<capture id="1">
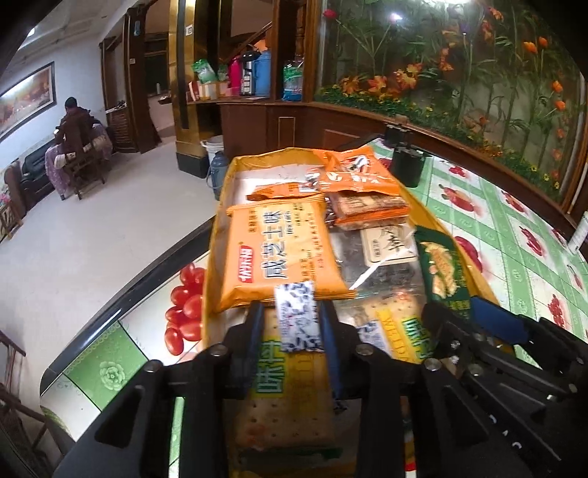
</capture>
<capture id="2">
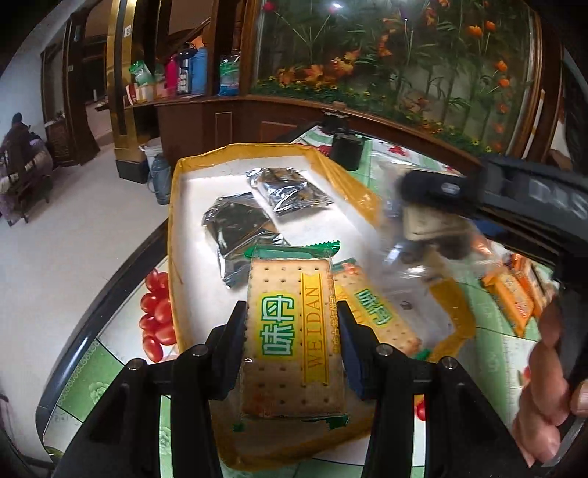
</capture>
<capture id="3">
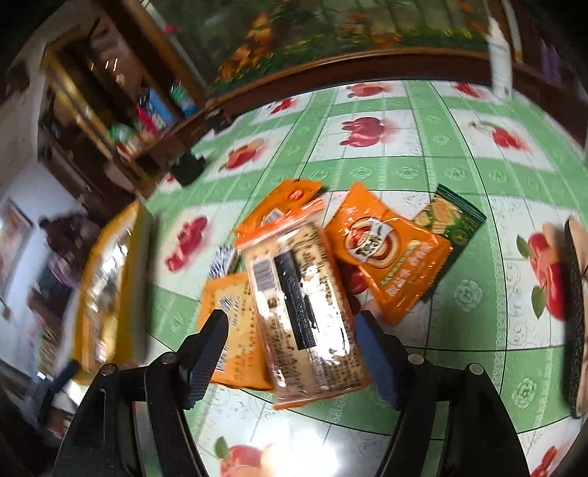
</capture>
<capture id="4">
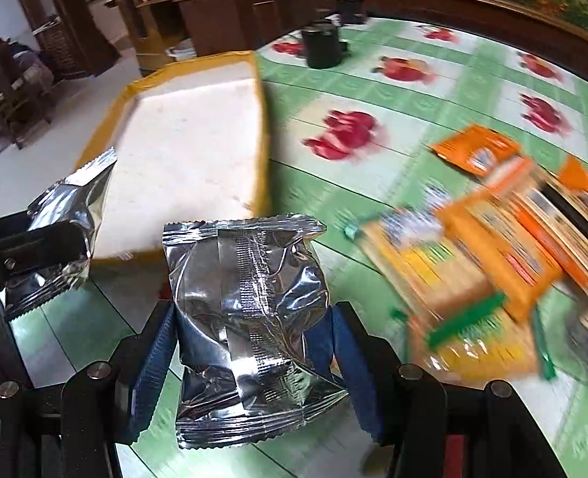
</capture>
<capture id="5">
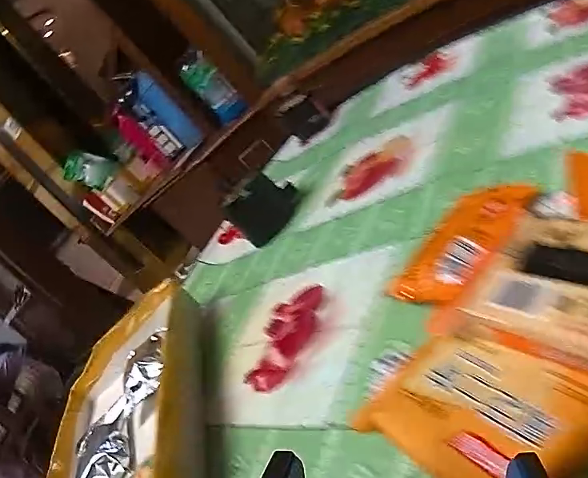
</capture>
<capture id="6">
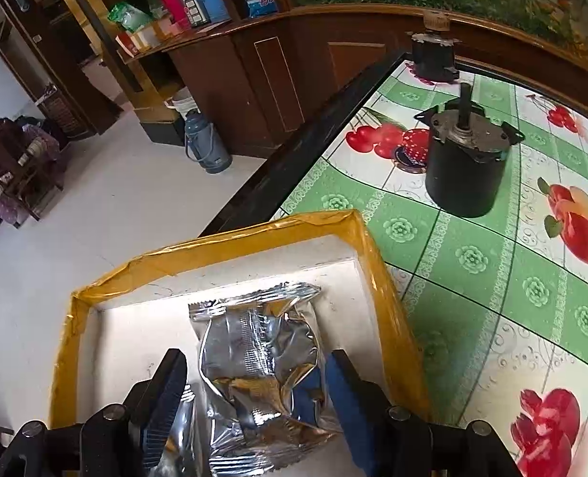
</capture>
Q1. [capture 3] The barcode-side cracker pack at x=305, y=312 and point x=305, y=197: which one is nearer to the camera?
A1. the barcode-side cracker pack at x=305, y=312

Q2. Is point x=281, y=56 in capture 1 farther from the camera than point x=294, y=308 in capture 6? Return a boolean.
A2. true

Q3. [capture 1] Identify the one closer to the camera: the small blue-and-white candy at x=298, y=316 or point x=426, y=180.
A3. the small blue-and-white candy at x=298, y=316

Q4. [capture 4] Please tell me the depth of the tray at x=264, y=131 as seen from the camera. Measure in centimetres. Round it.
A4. 26 centimetres

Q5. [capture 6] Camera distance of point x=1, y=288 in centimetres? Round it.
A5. 163 centimetres

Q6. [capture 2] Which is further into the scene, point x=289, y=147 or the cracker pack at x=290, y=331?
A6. point x=289, y=147

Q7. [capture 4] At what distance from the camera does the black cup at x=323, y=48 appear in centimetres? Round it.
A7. 40 centimetres

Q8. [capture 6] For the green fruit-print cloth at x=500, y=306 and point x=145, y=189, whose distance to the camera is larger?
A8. point x=145, y=189

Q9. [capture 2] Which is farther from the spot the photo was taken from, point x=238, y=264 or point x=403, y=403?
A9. point x=238, y=264

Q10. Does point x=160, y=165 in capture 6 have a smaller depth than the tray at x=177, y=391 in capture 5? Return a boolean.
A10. false

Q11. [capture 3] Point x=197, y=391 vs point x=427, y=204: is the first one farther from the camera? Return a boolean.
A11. false

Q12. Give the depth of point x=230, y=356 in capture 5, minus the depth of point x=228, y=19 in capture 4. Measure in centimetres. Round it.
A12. -92 centimetres

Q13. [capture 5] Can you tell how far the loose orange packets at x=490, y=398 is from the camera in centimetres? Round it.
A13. 15 centimetres

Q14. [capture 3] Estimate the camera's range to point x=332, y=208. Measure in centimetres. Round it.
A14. 21 centimetres

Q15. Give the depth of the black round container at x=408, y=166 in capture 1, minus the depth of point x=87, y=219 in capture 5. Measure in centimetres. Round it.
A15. -197 centimetres

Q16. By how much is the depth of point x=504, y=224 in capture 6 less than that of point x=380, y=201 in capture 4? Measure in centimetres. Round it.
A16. 9 centimetres

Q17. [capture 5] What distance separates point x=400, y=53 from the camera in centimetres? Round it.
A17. 125 centimetres

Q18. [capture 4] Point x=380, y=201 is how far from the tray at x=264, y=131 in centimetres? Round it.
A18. 11 centimetres

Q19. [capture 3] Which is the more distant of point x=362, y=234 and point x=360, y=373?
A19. point x=362, y=234

